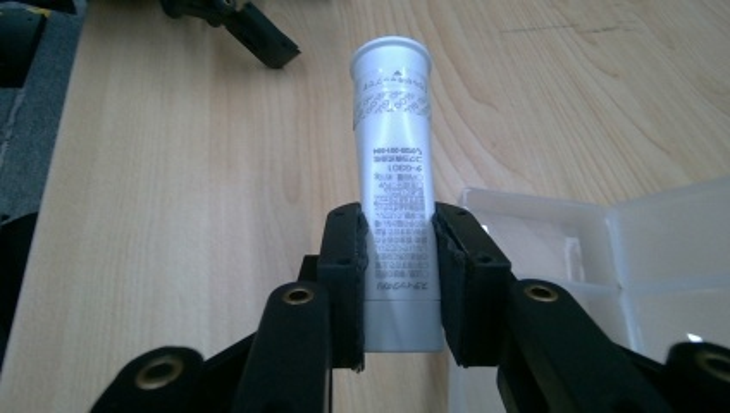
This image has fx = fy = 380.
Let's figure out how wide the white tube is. 1.8 cm
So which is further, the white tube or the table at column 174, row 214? The table
